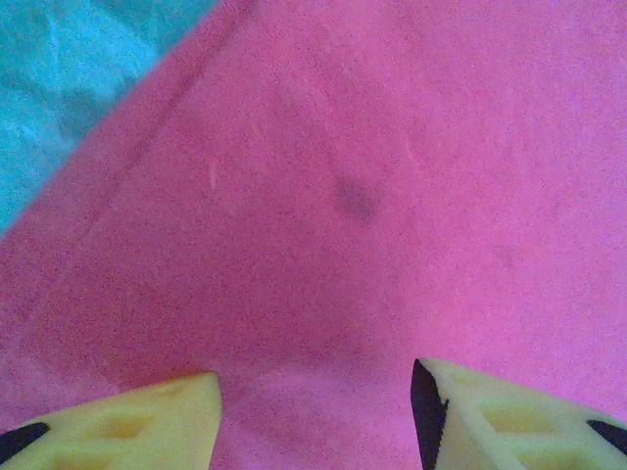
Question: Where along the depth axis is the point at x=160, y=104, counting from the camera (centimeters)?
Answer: approx. 7.5 cm

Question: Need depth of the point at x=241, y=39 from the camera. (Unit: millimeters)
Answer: approx. 78 mm

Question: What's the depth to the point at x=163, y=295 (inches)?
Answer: approx. 3.3 in

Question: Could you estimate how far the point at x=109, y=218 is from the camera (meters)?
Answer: approx. 0.077 m

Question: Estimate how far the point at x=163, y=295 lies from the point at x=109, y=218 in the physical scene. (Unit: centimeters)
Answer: approx. 2.0 cm

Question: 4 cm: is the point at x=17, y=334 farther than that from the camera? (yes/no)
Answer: yes

